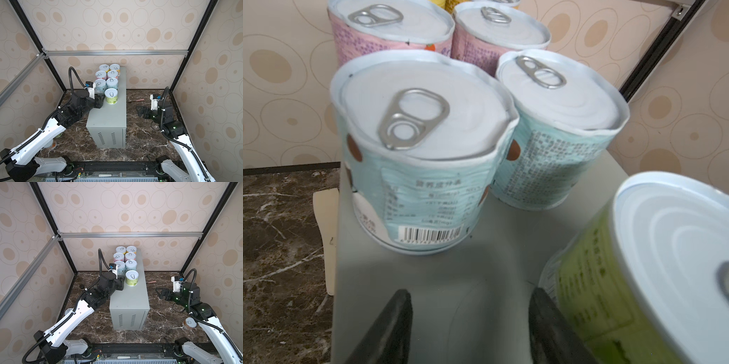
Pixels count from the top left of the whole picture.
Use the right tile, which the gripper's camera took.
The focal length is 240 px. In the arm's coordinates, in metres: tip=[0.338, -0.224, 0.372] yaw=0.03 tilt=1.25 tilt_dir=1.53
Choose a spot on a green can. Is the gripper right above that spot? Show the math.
Green can: at (663, 287)
Where the gripper would land: (458, 317)
Gap right in the picture: about 0.046 m
Gap up in the picture: about -0.006 m (measured in the arm's xy plane; from this camera angle, the point appears above the landing spot)
Picture right, in the arm's axes = (cos(yaw), sin(yaw)) = (cos(0.03), sin(0.03)) = (1.000, 0.030)
Picture up, in the arm's axes = (-sin(yaw), cos(yaw)) = (-0.030, 1.000)
Move = gap right * picture right + gap up * picture up = 0.046 * (1.000, 0.030) + (-0.006) * (-0.030, 1.000) = (0.046, -0.005) m
Goal = tip + move = (0.338, -0.224) + (0.046, -0.005) = (0.384, -0.229) m
Length of the move = sqrt(0.046^2 + (-0.005)^2) = 0.046 m
Lined up (within 0.02 m)? 0.046 >= 0.02, so no
